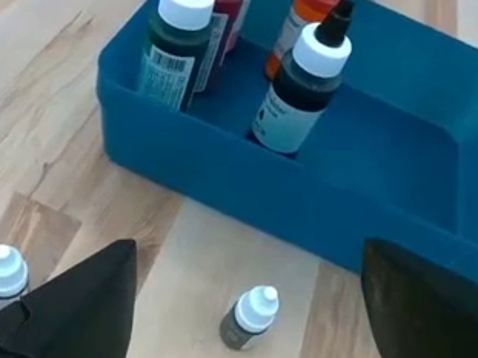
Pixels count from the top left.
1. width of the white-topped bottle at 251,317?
19 millimeters
